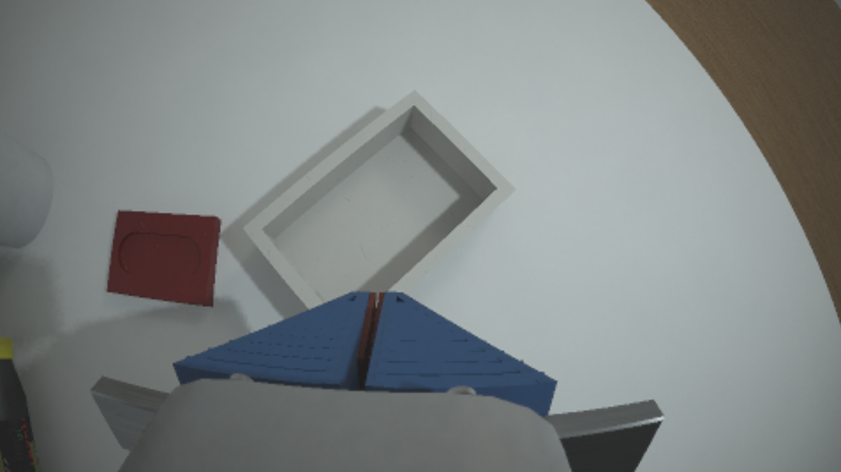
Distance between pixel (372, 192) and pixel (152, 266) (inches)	5
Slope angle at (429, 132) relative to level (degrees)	87
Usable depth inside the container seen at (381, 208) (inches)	1
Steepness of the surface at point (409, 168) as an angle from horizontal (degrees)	0
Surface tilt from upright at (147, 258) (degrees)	90
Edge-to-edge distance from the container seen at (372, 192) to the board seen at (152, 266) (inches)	1
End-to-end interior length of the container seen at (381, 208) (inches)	4
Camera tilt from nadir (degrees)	13
